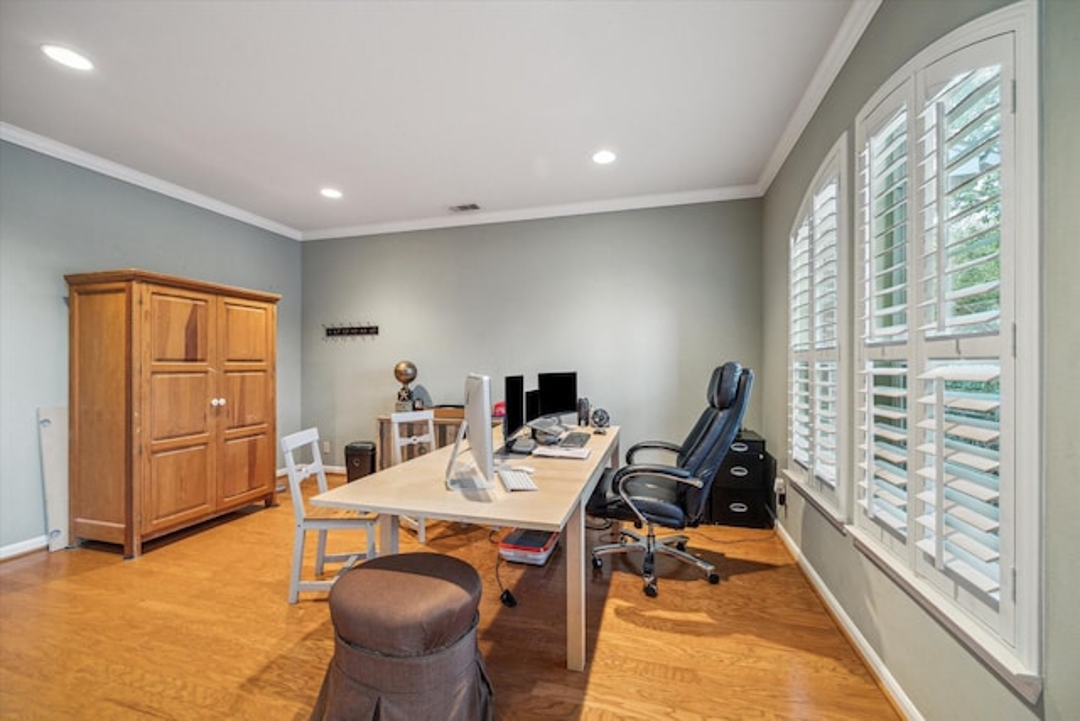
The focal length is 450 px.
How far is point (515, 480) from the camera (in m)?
1.94
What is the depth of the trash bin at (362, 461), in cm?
440.2
